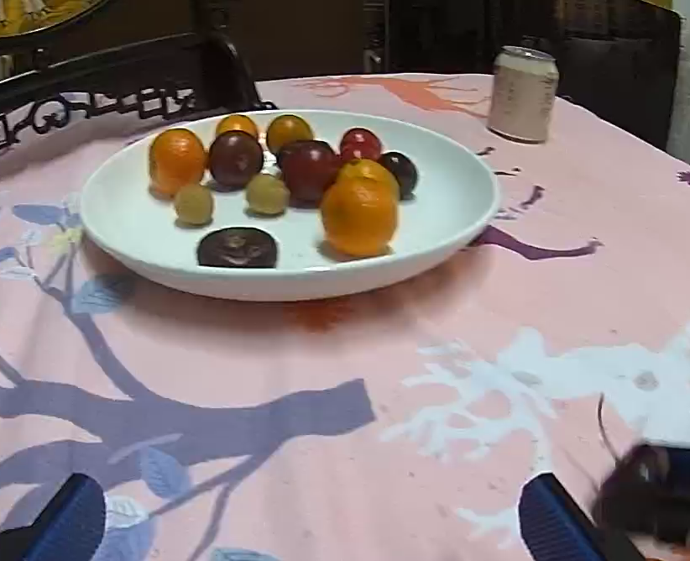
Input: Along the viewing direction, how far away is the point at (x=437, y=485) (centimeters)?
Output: 17.3 cm
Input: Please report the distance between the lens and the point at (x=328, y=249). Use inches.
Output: 11.1 in
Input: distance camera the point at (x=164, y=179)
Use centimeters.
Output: 31.9 cm
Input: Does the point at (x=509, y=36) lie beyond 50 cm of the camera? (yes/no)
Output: Yes
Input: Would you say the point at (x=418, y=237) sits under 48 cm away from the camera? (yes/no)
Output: Yes
